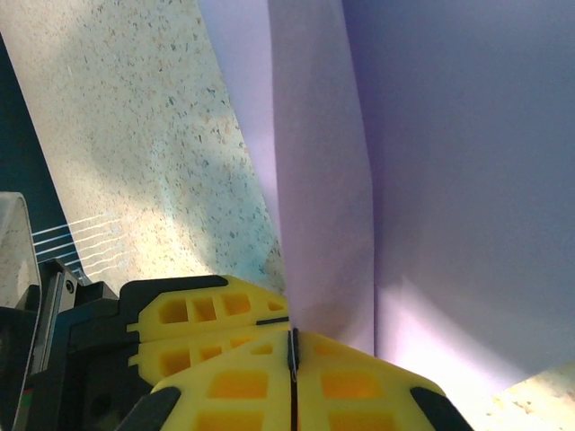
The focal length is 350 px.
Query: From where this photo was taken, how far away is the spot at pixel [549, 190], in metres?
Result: 0.069 m
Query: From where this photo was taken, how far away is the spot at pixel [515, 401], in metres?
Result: 0.088 m
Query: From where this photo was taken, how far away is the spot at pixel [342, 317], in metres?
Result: 0.104 m
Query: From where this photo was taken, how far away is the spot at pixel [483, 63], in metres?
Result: 0.070 m
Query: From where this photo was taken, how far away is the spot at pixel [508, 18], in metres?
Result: 0.065 m
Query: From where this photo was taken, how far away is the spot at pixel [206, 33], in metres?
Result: 0.137 m
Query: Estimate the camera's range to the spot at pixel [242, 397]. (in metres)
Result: 0.071 m
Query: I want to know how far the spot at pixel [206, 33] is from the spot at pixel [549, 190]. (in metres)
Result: 0.127 m
